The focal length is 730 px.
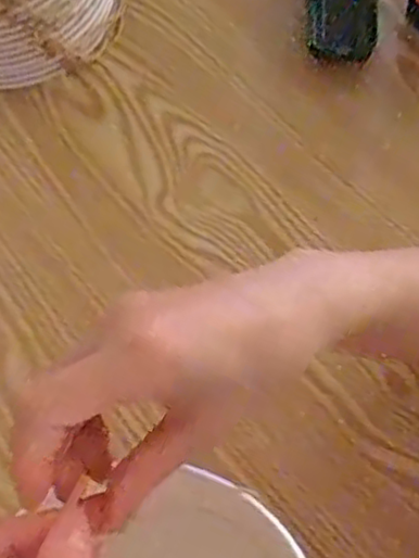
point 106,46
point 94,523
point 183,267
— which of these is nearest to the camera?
point 94,523

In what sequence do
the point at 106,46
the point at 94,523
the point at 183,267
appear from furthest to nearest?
the point at 106,46
the point at 183,267
the point at 94,523

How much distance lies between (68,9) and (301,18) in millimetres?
173

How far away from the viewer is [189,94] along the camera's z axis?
0.559 metres

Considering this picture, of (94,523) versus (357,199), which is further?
(357,199)

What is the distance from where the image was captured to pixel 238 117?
0.548 metres

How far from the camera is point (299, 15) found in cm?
55.5

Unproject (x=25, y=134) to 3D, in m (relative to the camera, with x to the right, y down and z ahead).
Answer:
(-0.136, -0.108, 0.555)

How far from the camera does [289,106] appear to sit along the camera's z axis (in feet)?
1.786

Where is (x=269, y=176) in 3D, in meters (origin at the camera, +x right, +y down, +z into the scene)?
(0.045, -0.075, 0.529)

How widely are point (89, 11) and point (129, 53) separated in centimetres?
4.5

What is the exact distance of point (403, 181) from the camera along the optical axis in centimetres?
53.0

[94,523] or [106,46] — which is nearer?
[94,523]

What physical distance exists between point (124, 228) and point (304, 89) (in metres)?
0.172

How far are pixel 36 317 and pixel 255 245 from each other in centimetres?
15.7

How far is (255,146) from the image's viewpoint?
538 millimetres

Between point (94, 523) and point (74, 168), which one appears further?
point (74, 168)

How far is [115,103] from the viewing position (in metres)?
0.560

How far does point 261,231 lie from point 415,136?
138mm

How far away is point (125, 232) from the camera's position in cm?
52.3

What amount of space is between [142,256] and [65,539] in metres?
0.267

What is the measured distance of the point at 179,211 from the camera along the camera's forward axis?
1.726ft

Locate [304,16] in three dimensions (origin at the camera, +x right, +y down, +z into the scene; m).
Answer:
(0.074, -0.202, 0.554)
